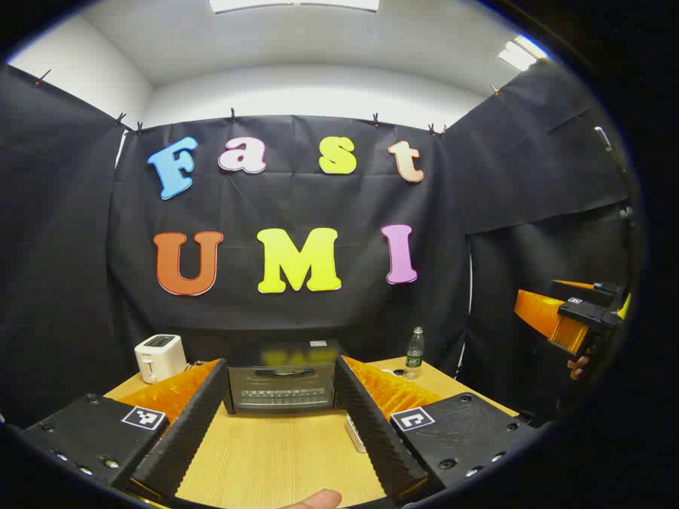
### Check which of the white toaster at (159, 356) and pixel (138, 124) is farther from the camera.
It's pixel (138, 124).

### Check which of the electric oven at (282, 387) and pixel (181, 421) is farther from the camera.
It's the electric oven at (282, 387).

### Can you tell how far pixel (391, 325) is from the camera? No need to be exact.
It's roughly 95 cm from the lens.

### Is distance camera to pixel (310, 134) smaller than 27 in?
Nope.

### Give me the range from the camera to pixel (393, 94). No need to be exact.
The camera is 128 cm from pixel (393, 94).

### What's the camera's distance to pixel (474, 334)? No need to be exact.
95 cm or so.

